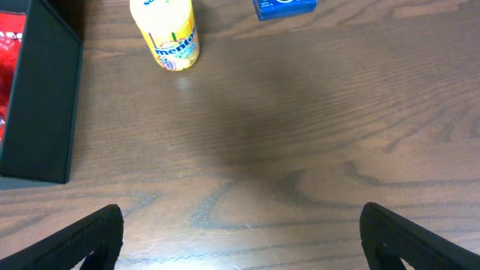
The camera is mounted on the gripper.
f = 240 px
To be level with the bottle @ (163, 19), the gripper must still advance 17 centimetres.
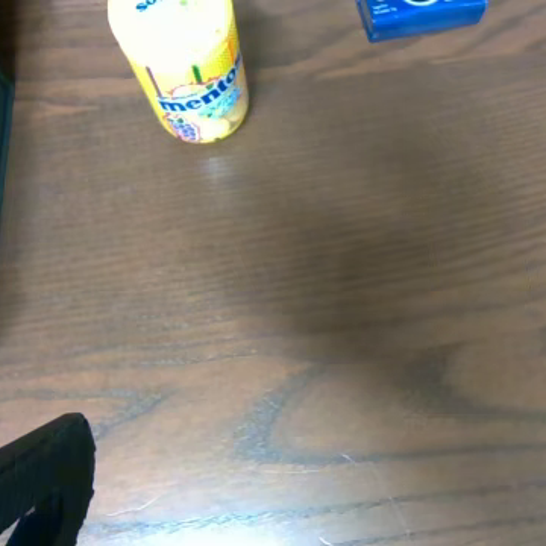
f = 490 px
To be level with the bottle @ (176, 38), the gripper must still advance 17 centimetres.
